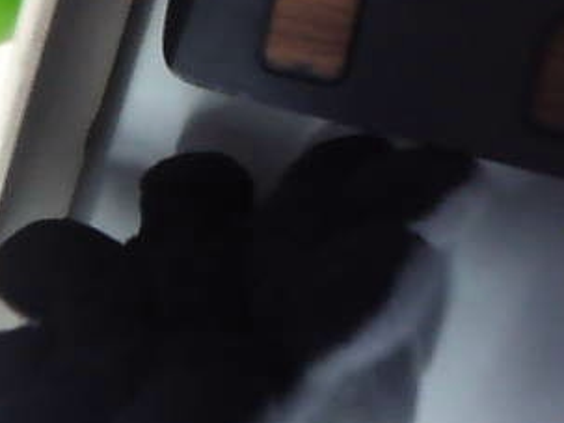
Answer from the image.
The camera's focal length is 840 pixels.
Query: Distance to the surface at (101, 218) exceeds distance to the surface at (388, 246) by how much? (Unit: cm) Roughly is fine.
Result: 8 centimetres
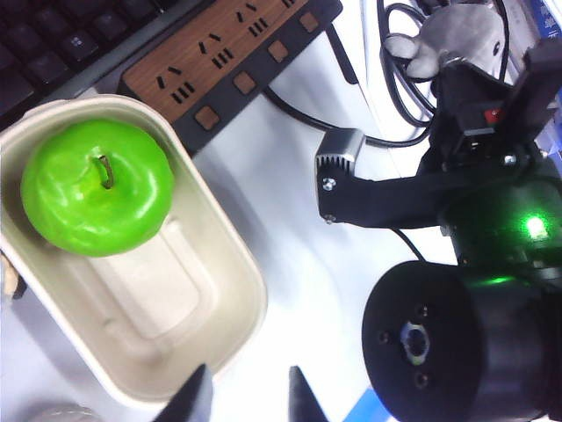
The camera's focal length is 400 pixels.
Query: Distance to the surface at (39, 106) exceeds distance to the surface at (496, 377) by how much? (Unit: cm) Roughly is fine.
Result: 9 centimetres
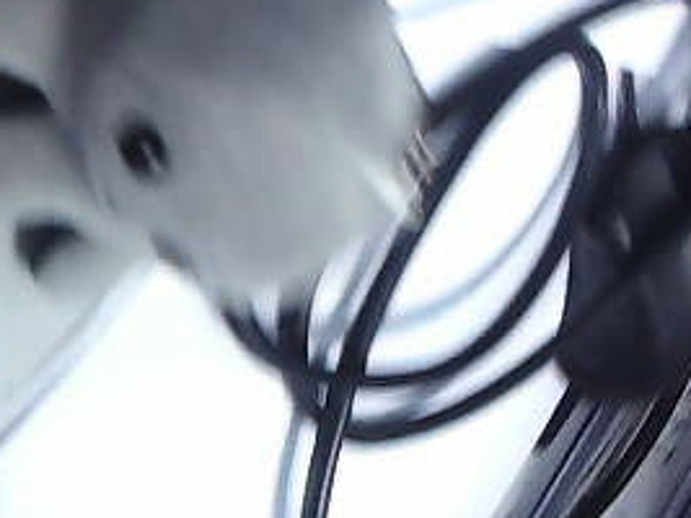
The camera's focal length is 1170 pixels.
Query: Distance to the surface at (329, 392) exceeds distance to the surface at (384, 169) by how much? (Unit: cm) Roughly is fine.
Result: 13 centimetres
